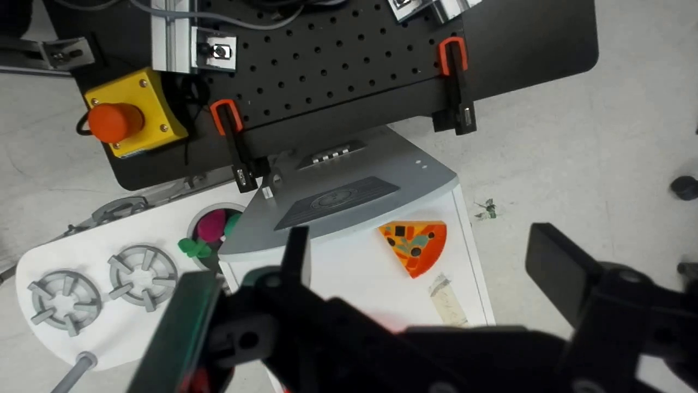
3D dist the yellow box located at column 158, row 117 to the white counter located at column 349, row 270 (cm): 26
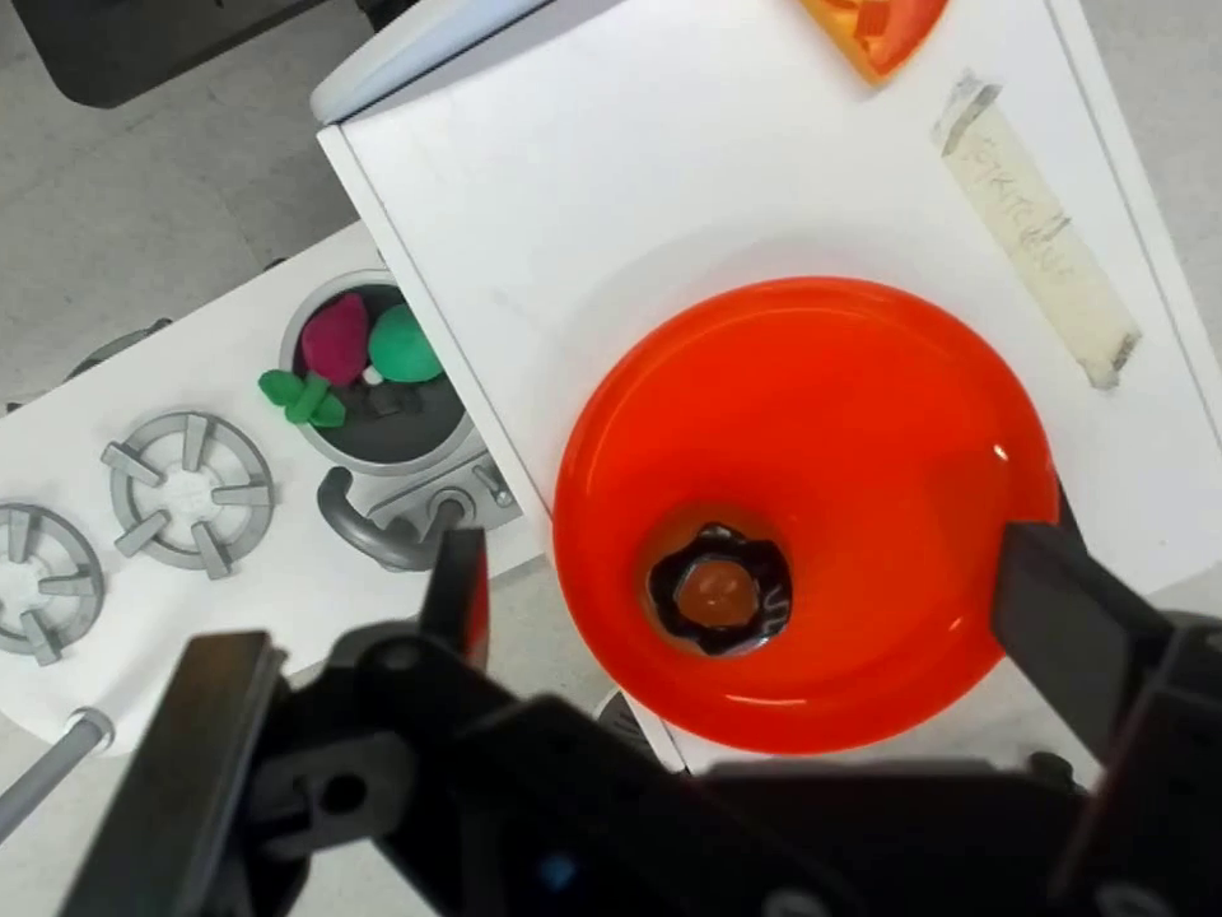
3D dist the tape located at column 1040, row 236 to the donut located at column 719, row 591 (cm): 17
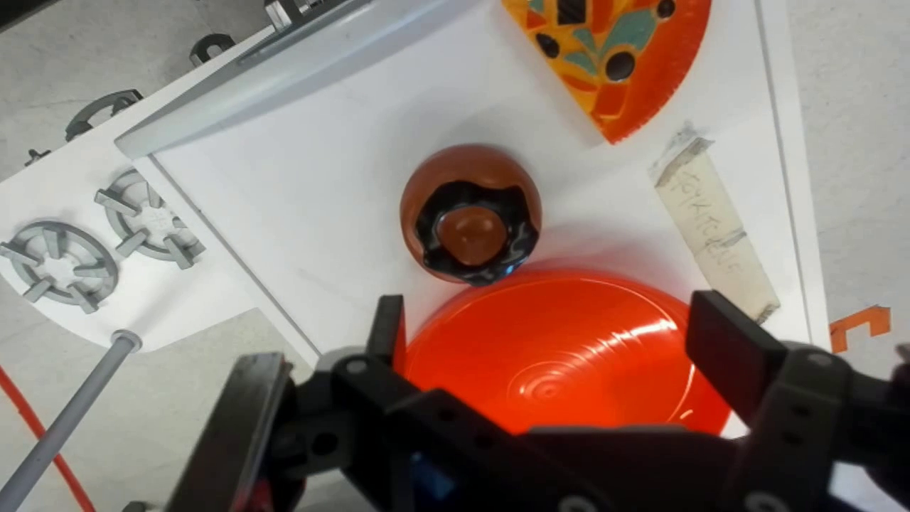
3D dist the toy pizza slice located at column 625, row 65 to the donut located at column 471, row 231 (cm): 8
